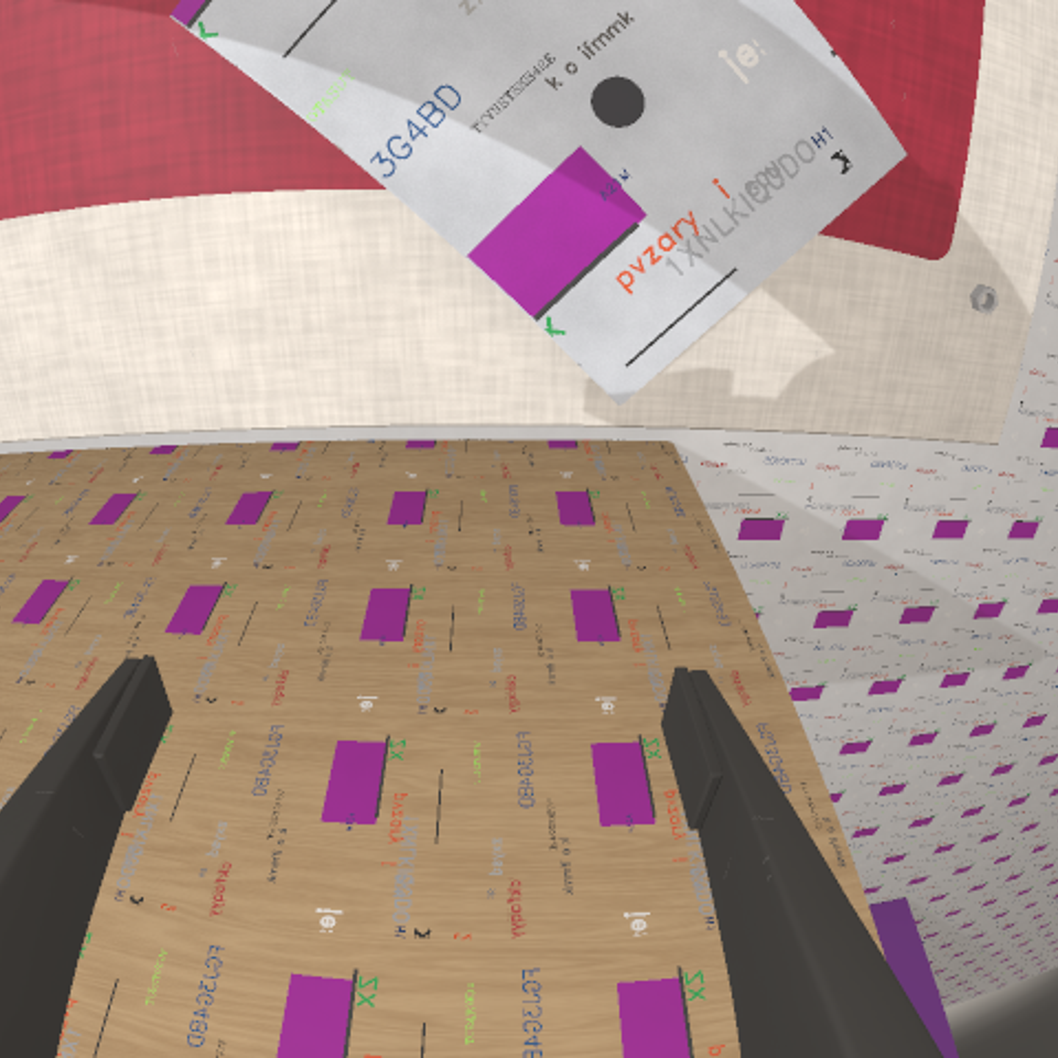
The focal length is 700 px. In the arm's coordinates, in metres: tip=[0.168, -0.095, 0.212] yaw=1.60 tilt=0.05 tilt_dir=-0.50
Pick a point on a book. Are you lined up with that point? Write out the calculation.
Book: pixel (571, 179)
Where the gripper would land: (459, 340)
Offset right in the image ≈ 0.041 m
Offset up in the image ≈ 0.074 m
Image right, in the arm's axes = (cos(yaw), sin(yaw)) = (cos(1.60), sin(1.60)) = (-0.029, 1.000)
Image up, in the arm's axes = (-sin(yaw), cos(yaw)) = (-1.000, -0.029)
Move = offset right × image right + offset up × image up = 0.041 × (-0.029, 1.000) + 0.074 × (-1.000, -0.029) = (-0.075, 0.039) m
Target = tip + move = (0.168, -0.095) + (-0.075, 0.039) = (0.093, -0.056) m
Length of the move = √((-0.075)² + 0.039²) = 0.085 m
Lined up (within 0.02 m)? 0.085 ≥ 0.02, so no
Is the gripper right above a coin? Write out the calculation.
Coin: pixel (618, 102)
Where the gripper would land: (459, 340)
Offset right in the image ≈ 0.056 m
Offset up in the image ≈ 0.103 m
Image right, in the arm's axes = (cos(yaw), sin(yaw)) = (cos(1.60), sin(1.60)) = (-0.029, 1.000)
Image up, in the arm's axes = (-sin(yaw), cos(yaw)) = (-1.000, -0.029)
Move = offset right × image right + offset up × image up = 0.056 × (-0.029, 1.000) + 0.103 × (-1.000, -0.029) = (-0.105, 0.053) m
Target = tip + move = (0.168, -0.095) + (-0.105, 0.053) = (0.063, -0.042) m
Length of the move = √((-0.105)² + 0.053²) = 0.118 m
Lined up (within 0.02 m)? 0.118 ≥ 0.02, so no
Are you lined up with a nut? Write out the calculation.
Nut: pixel (988, 303)
Where the gripper would land: (459, 340)
Offset right in the image ≈ 0.258 m
Offset up in the image ≈ 0.044 m
Image right, in the arm's axes = (cos(yaw), sin(yaw)) = (cos(1.60), sin(1.60)) = (-0.029, 1.000)
Image up, in the arm's axes = (-sin(yaw), cos(yaw)) = (-1.000, -0.029)
Move = offset right × image right + offset up × image up = 0.258 × (-0.029, 1.000) + 0.044 × (-1.000, -0.029) = (-0.051, 0.257) m
Target = tip + move = (0.168, -0.095) + (-0.051, 0.257) = (0.117, 0.162) m
Length of the move = √((-0.051)² + 0.257²) = 0.262 m
Lined up (within 0.02 m)? 0.262 ≥ 0.02, so no
